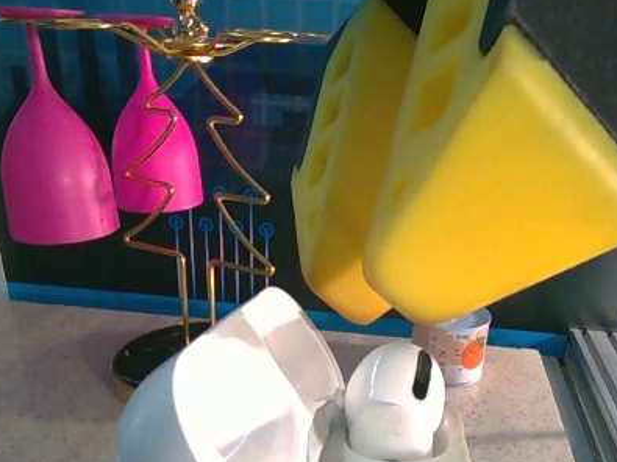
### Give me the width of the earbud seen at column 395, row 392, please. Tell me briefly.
0.6 in

